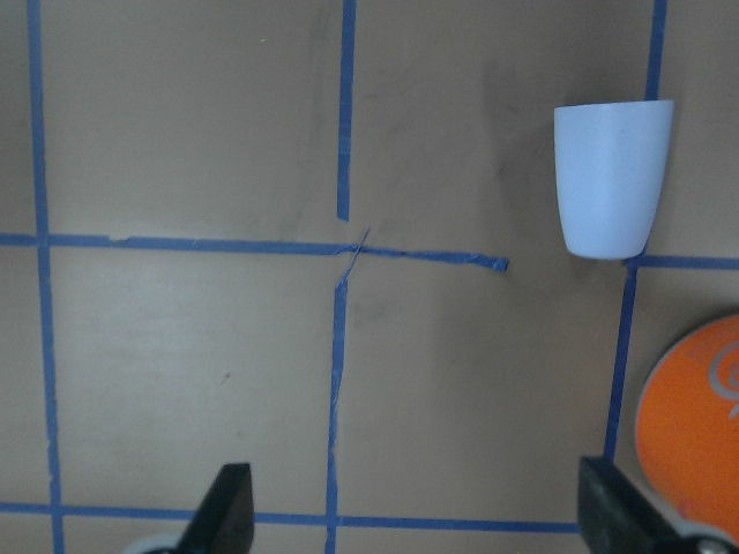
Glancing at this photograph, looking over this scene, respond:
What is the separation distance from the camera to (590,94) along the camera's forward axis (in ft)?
1.37

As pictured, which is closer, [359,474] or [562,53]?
[562,53]

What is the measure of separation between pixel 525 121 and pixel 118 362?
38.9 cm

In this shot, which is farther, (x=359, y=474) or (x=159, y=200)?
(x=359, y=474)

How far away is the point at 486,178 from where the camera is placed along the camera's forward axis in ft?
1.40

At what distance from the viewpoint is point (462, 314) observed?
44.4 cm

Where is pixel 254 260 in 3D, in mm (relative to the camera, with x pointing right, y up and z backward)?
(-95, 15, -438)

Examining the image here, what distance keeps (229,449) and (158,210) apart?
21.2cm

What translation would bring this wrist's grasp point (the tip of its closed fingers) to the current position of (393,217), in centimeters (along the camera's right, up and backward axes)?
(0.6, 10.7, -27.1)

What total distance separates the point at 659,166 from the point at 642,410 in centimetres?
19.9

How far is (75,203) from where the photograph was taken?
0.43 metres

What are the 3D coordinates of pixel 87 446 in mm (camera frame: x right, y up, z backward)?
(-247, -146, -466)

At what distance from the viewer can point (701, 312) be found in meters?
0.44

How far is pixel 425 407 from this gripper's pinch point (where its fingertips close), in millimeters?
304

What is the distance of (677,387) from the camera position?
401mm

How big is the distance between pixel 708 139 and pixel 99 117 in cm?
47.9

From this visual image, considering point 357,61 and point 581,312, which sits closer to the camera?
point 357,61

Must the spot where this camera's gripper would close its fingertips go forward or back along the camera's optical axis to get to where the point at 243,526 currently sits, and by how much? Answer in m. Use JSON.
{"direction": "back", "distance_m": 0.025}

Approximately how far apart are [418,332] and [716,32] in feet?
1.07

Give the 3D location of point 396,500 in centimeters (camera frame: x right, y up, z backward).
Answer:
(2.2, -19.5, -47.2)

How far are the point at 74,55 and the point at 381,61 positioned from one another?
0.779 ft

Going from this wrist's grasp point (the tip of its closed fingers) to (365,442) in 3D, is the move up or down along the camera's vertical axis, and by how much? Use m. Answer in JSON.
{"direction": "down", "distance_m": 0.084}

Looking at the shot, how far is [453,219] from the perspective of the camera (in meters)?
0.43

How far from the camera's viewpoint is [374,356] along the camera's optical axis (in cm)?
45.1

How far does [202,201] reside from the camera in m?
0.43
